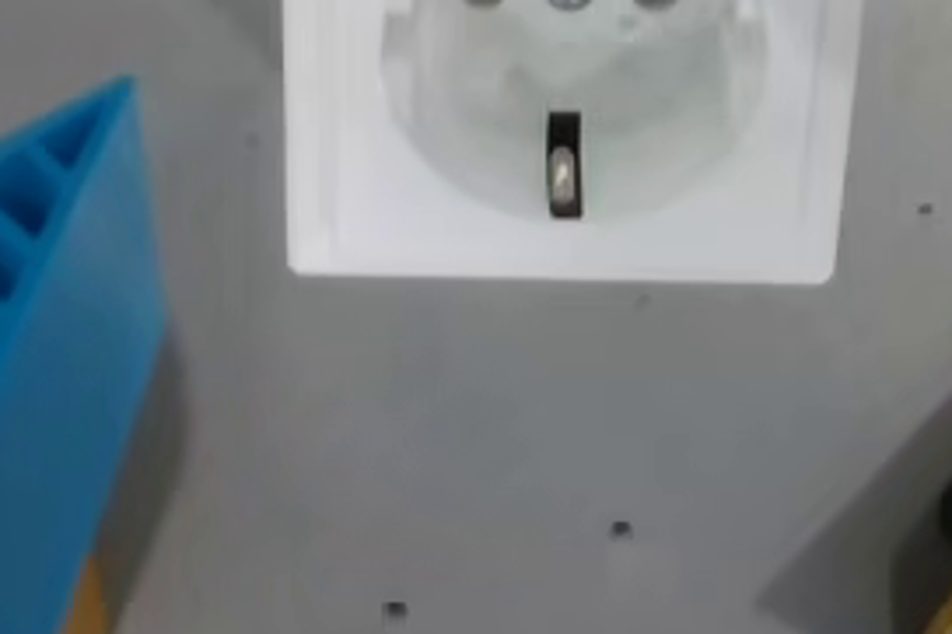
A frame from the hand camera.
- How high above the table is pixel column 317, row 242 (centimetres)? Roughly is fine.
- 5 cm.
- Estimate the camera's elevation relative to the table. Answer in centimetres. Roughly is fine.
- 25 cm.
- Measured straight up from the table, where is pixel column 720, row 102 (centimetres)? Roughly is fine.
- 4 cm.
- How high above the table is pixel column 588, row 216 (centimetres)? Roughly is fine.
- 5 cm.
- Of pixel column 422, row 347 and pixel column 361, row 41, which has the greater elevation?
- Pixel column 361, row 41.
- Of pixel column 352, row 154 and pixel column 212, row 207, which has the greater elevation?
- Pixel column 352, row 154.
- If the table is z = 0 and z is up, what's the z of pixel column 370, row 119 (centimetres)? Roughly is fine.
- 5 cm.
